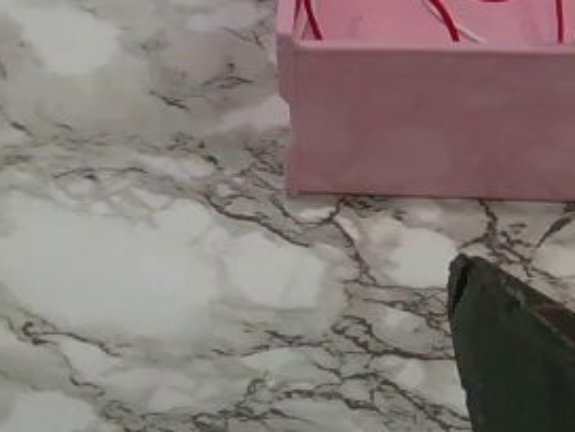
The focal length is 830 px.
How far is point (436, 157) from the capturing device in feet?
0.813

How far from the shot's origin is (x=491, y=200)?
0.268 meters

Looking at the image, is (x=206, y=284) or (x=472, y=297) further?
(x=206, y=284)

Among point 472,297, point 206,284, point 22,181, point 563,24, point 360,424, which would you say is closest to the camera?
point 472,297

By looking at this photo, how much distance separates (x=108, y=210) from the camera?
26.8 centimetres

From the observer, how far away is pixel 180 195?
0.271 metres

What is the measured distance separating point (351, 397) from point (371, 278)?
38mm

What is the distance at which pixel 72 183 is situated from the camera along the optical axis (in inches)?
10.78

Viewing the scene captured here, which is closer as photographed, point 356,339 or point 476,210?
point 356,339

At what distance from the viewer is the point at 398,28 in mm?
303

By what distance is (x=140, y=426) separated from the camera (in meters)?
0.231

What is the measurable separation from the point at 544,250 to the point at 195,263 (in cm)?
10.7

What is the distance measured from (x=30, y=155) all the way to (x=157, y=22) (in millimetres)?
73

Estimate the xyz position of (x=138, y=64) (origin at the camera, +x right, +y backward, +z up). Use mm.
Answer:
(-55, -301, 56)

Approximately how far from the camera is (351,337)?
244mm

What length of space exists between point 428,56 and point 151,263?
0.107 m

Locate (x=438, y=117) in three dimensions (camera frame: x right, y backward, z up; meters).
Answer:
(0.042, -0.231, 0.027)

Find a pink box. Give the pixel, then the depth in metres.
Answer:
(559, 113), 0.227 metres
